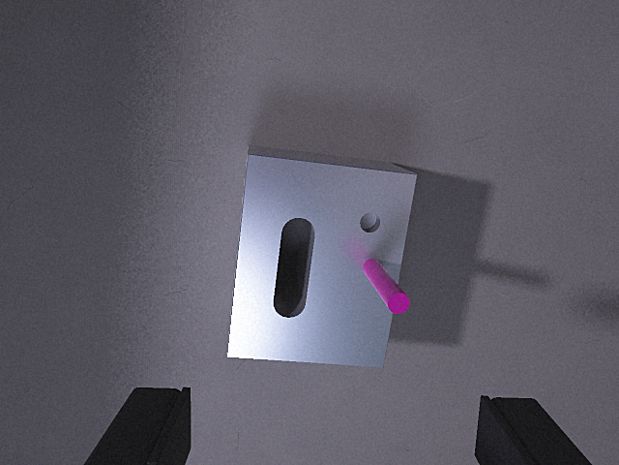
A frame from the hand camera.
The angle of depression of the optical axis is 75°.
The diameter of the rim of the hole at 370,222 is 1 cm.
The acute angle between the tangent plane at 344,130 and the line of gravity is 90°.
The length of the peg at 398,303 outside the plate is 5 cm.
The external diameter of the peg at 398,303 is 1 cm.
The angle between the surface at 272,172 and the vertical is 90°.
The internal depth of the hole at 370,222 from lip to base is 1 cm.
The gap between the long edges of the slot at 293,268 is 2 cm.
